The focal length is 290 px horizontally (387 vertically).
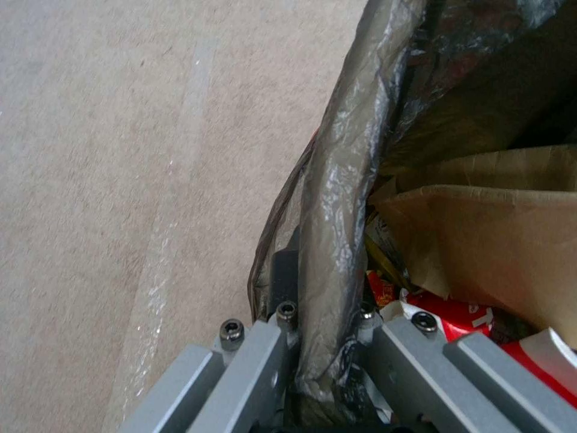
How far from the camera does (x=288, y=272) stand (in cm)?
12.6
